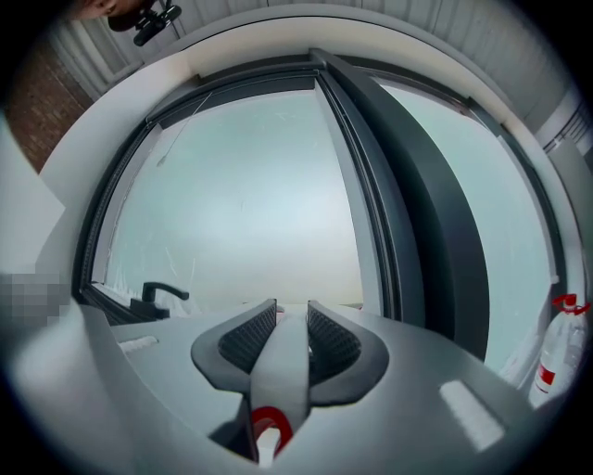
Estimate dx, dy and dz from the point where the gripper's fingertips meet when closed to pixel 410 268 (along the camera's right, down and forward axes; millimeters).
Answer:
(130, -15, 16)

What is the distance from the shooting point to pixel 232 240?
23.5 centimetres

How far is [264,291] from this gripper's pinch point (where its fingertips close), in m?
0.109

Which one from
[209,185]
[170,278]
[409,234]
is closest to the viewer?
[409,234]

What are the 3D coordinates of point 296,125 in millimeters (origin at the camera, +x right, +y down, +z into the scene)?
(4, -297, 331)

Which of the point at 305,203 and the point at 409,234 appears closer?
the point at 409,234

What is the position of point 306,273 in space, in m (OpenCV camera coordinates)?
(0.018, 0.061, 0.208)

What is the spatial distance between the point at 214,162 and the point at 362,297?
0.433m

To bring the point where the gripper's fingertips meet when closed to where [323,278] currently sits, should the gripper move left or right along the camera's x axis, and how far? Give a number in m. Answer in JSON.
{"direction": "right", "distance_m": 0.051}

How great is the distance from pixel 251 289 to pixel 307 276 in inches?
3.51

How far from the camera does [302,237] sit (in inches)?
8.97

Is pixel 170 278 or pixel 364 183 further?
pixel 170 278

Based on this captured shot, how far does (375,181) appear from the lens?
0.541 feet

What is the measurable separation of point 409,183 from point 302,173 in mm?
193

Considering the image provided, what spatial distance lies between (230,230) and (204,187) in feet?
0.470

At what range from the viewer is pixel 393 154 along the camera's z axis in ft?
0.504

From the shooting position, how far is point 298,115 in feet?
1.149

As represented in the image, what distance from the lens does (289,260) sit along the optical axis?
21.7 cm

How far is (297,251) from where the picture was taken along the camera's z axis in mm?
220

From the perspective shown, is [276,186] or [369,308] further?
[276,186]

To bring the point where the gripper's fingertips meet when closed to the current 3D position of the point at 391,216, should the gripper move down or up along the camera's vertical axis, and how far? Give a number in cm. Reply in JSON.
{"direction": "up", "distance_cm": 7.2}

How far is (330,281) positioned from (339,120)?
314mm

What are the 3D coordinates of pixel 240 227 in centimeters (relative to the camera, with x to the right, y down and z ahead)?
(-9.8, -1.0, 24.2)

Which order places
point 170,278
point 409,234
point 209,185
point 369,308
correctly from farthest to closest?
point 209,185 > point 170,278 > point 369,308 > point 409,234

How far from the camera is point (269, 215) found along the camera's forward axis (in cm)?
24.5

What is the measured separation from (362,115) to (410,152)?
13.8cm

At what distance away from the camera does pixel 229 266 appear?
0.219m
